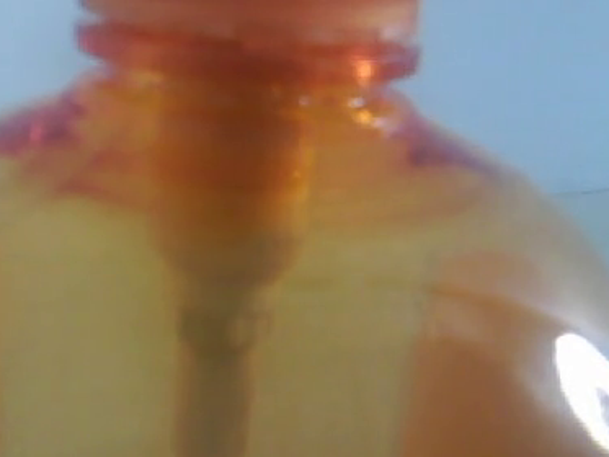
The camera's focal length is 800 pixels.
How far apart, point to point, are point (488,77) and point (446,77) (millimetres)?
About 29 millimeters.
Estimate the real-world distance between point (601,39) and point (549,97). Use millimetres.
About 46 millimeters.
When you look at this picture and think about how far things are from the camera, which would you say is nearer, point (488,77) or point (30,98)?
Point (30,98).
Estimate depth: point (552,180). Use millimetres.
About 571 millimeters.
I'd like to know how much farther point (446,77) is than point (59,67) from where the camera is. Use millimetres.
About 84 millimeters.
